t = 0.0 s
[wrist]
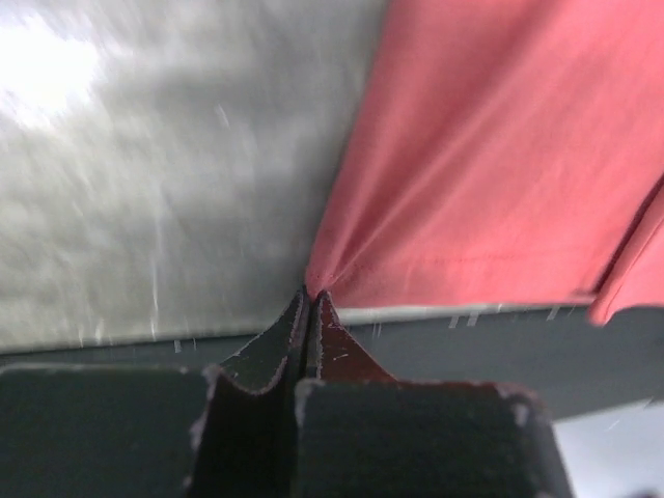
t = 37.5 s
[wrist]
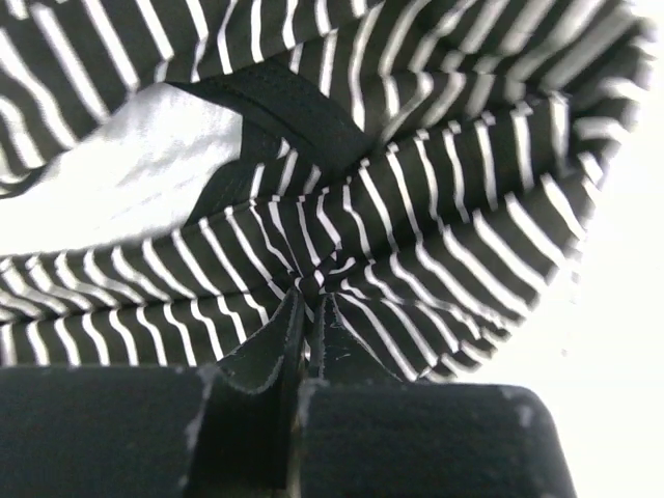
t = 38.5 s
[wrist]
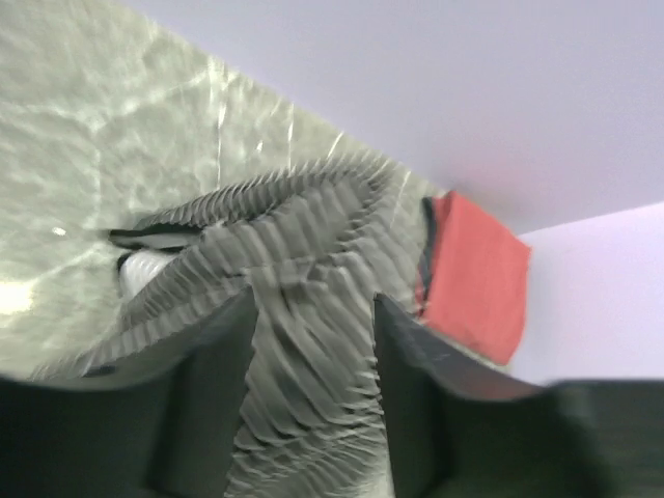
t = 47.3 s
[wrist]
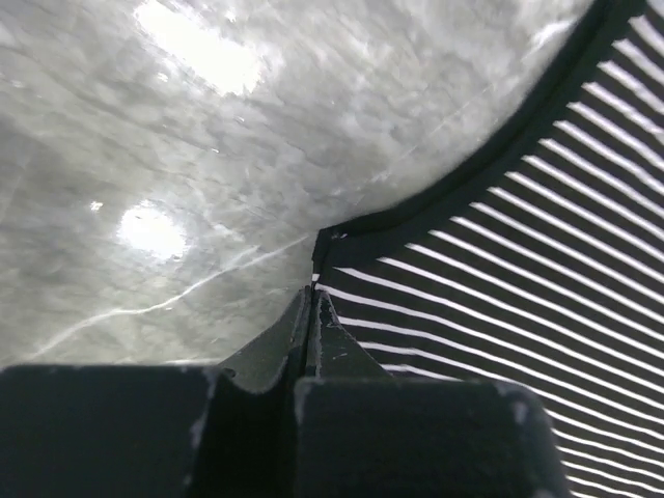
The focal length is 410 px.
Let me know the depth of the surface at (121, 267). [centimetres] 17.0 cm.
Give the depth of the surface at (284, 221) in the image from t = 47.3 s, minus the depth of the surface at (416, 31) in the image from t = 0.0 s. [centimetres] 6.7 cm.
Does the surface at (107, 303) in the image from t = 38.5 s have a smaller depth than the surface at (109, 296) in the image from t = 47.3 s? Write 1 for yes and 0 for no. 0
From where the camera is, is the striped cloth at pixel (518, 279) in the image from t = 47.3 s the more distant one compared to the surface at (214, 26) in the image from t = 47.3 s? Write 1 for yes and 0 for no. 1
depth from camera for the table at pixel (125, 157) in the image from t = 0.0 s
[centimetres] 10.6 cm.
